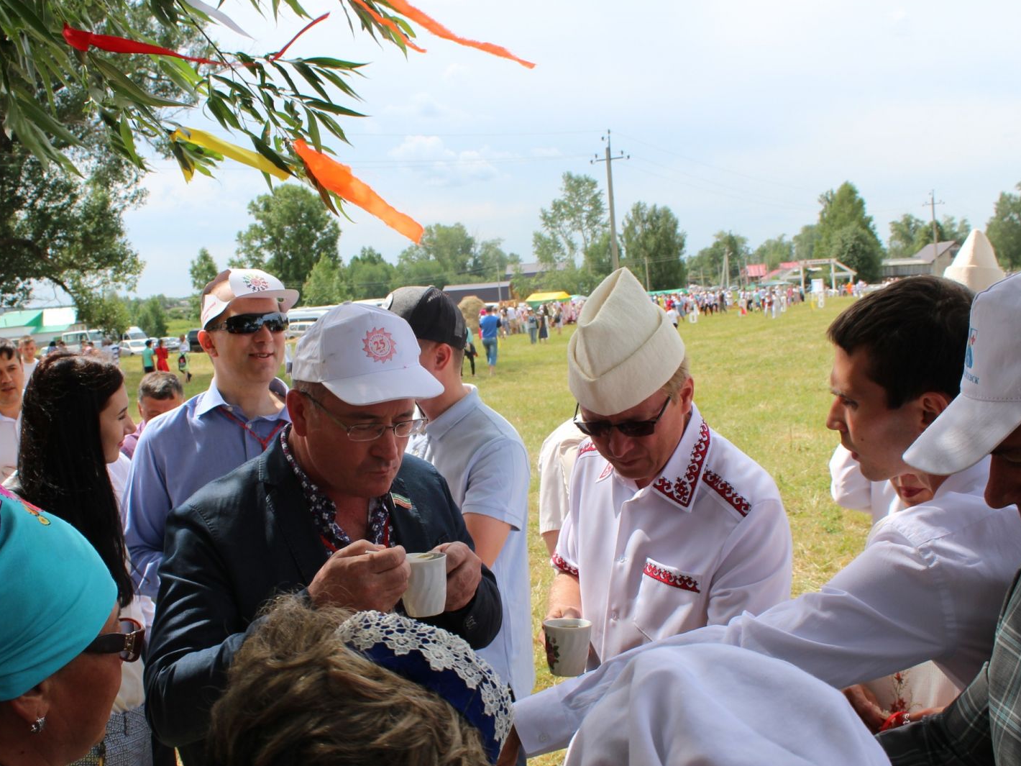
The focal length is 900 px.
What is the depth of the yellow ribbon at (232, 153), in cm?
270.9
